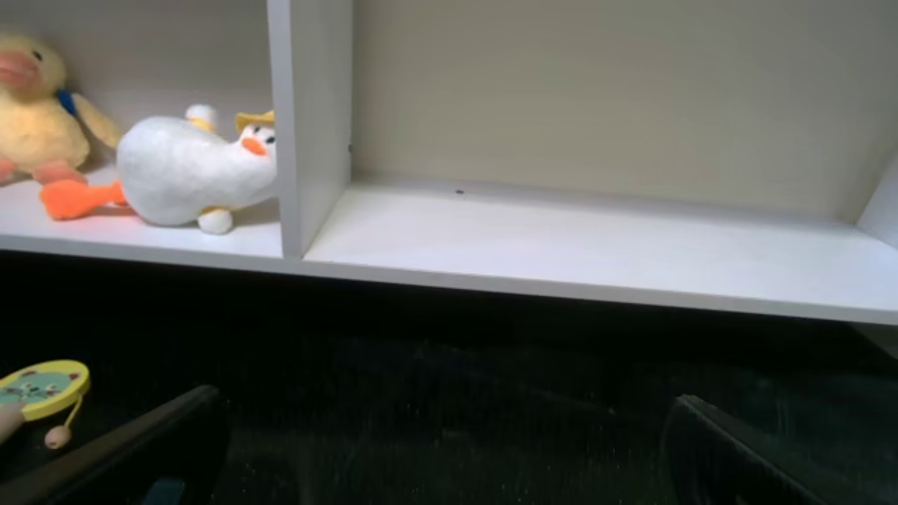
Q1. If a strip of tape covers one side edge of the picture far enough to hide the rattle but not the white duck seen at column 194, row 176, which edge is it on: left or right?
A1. Left.

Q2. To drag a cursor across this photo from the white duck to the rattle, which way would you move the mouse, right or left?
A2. Left.

